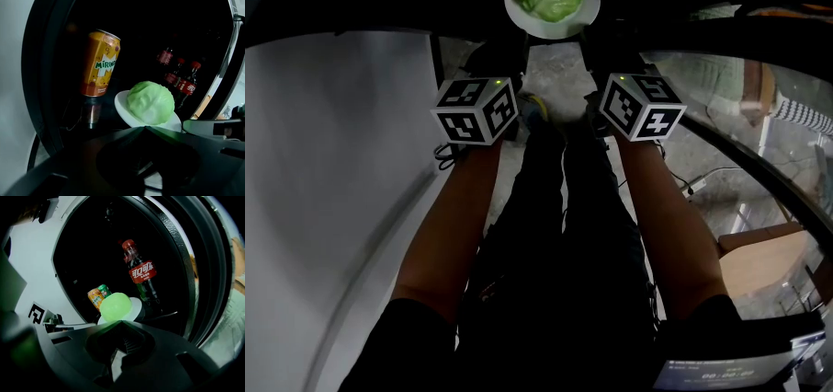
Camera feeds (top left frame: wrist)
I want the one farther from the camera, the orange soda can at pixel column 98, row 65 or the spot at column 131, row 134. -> The more distant is the orange soda can at pixel column 98, row 65.
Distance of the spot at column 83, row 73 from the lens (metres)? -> The spot at column 83, row 73 sits about 0.12m away.
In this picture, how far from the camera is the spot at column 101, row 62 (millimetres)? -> Its depth is about 114mm.
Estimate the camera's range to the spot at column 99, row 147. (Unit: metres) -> It's about 0.06m away.
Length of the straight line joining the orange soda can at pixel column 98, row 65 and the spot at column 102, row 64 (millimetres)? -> Straight line: 6mm.
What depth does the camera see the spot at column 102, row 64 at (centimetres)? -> I'd say 12cm.
